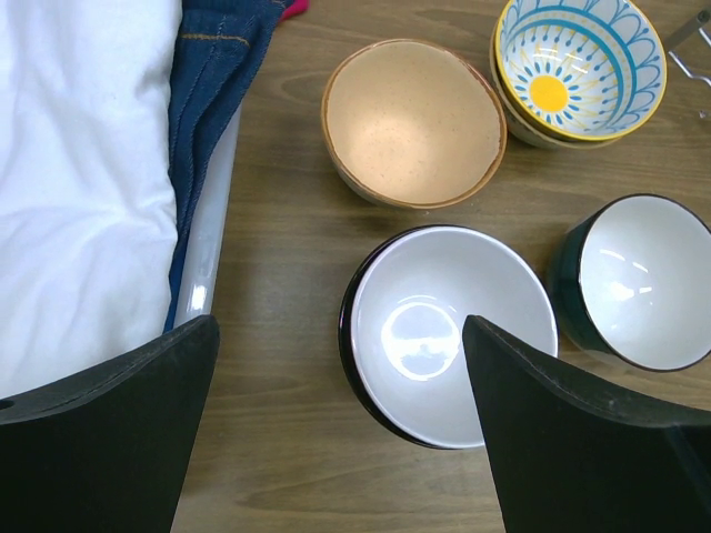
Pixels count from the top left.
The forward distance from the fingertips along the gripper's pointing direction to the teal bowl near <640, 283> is 4 in.
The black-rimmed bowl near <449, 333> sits 6 in from the gripper's fingertips.
